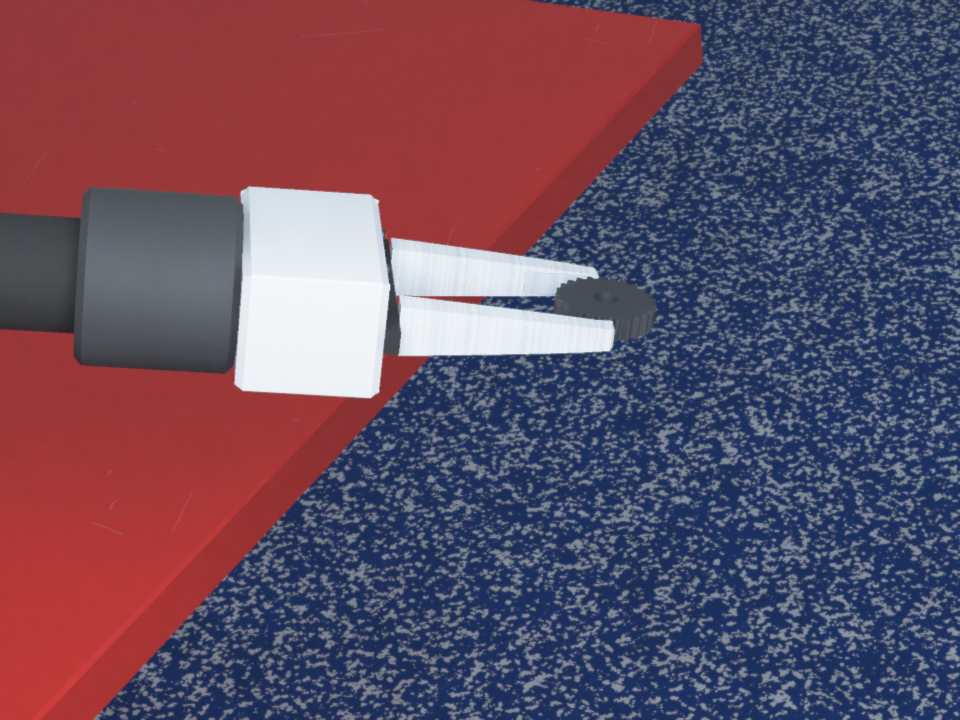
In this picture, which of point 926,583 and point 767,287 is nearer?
point 926,583

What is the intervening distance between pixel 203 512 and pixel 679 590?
1195 millimetres

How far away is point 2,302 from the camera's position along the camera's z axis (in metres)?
1.062

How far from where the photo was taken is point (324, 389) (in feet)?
3.501

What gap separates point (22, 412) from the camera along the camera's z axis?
4.666 feet

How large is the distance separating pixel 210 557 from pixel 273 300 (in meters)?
0.297

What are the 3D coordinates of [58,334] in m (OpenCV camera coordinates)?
(-0.225, -0.014, 1.486)

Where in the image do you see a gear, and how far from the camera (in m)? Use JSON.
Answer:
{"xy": [608, 305], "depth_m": 1.102}

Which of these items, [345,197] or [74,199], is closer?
[345,197]

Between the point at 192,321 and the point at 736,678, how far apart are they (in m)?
1.378

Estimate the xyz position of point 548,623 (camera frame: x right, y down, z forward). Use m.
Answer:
(0.060, 0.232, 2.454)

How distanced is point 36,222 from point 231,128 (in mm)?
612

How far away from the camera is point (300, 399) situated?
141.1cm

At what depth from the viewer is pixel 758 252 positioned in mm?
2974

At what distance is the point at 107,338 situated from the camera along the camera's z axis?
106.1 centimetres

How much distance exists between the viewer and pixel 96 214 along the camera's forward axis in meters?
1.059

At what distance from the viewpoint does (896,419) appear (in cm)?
268.2
